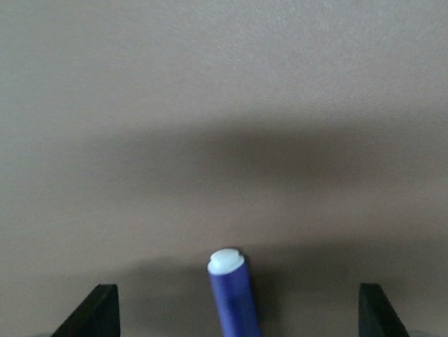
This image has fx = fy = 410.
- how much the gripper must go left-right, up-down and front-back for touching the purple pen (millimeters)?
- left 1 millimeter, down 11 millimeters, forward 2 millimeters
